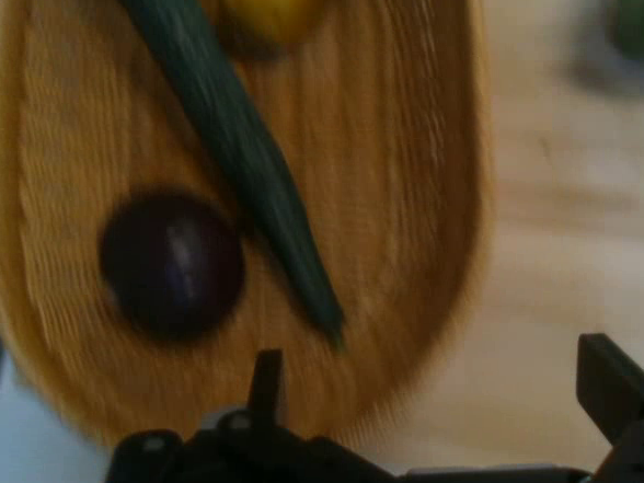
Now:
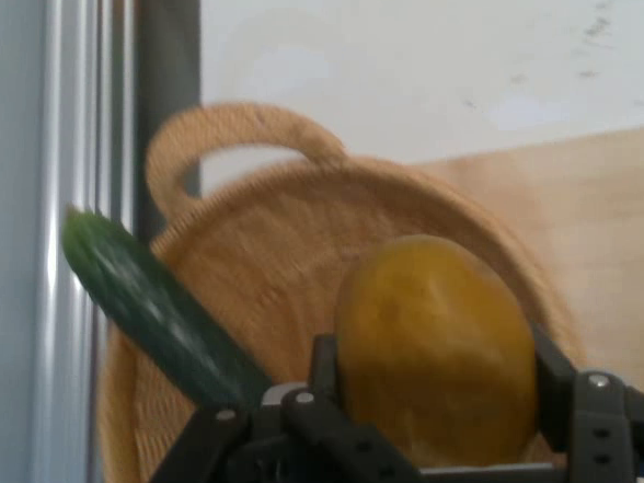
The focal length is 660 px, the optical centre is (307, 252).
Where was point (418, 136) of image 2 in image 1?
out of view
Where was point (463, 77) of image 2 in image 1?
out of view
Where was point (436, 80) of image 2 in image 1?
out of view
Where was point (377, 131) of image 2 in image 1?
out of view
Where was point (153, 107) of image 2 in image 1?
out of view
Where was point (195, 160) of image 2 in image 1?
out of view
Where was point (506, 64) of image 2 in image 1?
out of view
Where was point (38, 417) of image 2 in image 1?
out of view
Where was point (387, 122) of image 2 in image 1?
out of view
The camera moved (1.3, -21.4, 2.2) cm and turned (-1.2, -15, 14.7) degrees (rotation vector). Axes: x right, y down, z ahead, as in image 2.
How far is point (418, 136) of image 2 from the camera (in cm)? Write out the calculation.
In image 1: out of view, so can't triangulate
Estimated depth ≈ 39.7 cm
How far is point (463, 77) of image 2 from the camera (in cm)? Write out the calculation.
In image 1: out of view, so can't triangulate
Estimated depth ≈ 39.0 cm
